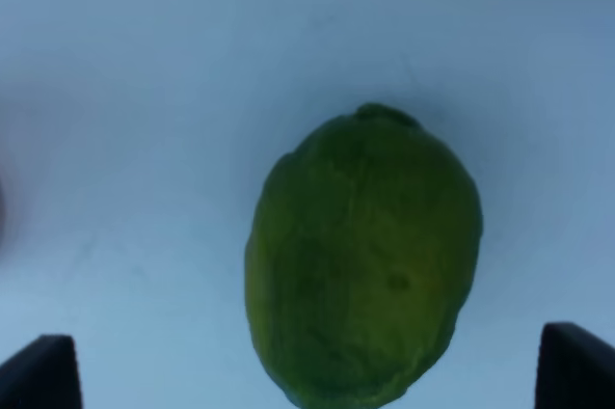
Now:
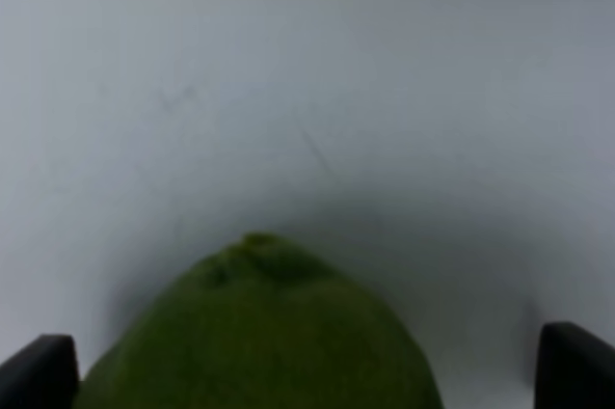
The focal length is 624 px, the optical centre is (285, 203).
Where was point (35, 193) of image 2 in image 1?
[212, 67]
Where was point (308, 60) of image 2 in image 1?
[405, 2]
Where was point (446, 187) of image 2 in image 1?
[480, 97]
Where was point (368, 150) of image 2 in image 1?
[434, 66]
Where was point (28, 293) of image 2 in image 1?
[197, 133]
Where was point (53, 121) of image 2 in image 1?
[232, 21]
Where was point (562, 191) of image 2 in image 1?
[552, 109]
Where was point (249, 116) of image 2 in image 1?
[361, 34]
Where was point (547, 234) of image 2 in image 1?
[539, 135]
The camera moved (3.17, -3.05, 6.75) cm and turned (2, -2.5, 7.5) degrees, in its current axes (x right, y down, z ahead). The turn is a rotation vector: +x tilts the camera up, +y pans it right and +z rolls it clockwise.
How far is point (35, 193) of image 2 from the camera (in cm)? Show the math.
In image 1: (212, 67)
Lens distortion: small
With the camera's turn undone = (212, 67) rotated by (-2, 2.5, -7.5) degrees = (224, 99)
Parallax in x = 224 - 35 = 189 px
Pixels from centre = 224 - 285 = -61 px
Depth = (focal length * move right - pixels from centre * move ahead) / parallax = (624 * 3.17 - (-61) * 6.75) / 189 = (1978.08 - (-411.75)) / 189 = 2389.83 / 189 = 12.6 cm
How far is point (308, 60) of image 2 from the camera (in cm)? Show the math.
In image 1: (405, 2)
Lens distortion: small
With the camera's turn undone = (405, 2) rotated by (-2, 2.5, -7.5) degrees = (406, 9)
Parallax in x = 406 - 308 = 98 px
Pixels from centre = 406 - 285 = 121 px
Depth = (focal length * move right - pixels from centre * move ahead) / parallax = (624 * 3.17 - 121 * 6.75) / 98 = (1978.08 - 816.75) / 98 = 1161.33 / 98 = 11.9 cm
